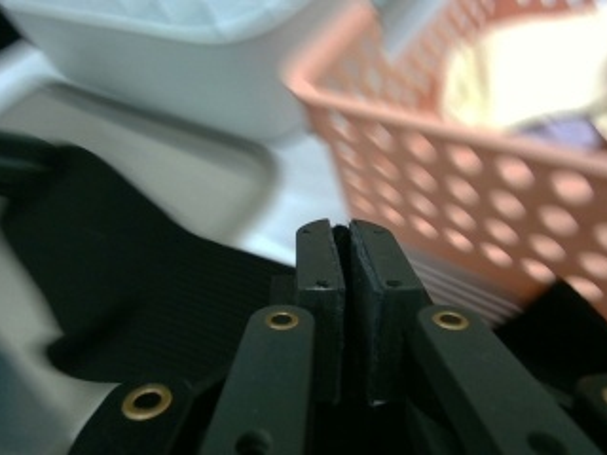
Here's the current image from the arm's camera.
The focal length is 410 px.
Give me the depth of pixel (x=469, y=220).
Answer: 15.0 centimeters.
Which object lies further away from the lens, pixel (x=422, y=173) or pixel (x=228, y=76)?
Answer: Pixel (x=228, y=76).
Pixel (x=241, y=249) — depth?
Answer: 20.5 centimeters.
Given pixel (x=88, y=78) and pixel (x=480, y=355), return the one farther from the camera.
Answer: Pixel (x=88, y=78).
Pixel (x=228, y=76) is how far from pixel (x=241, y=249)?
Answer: 9.3 centimeters.
